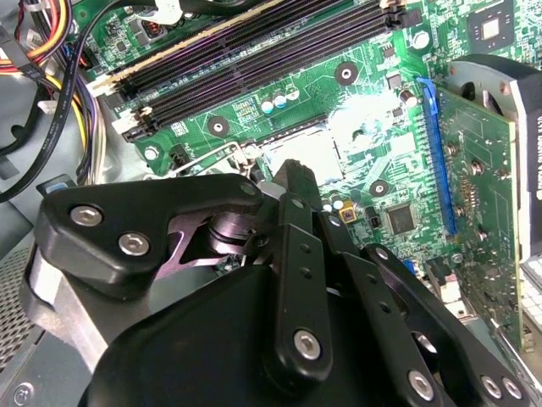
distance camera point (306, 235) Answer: About 10.0 centimetres from the camera.
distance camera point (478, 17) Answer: About 16.0 centimetres from the camera.
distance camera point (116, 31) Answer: About 16.4 centimetres from the camera.
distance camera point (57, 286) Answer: About 7.0 centimetres from the camera.
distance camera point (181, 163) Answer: About 19.6 centimetres from the camera.
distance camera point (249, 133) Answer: About 19.3 centimetres from the camera.
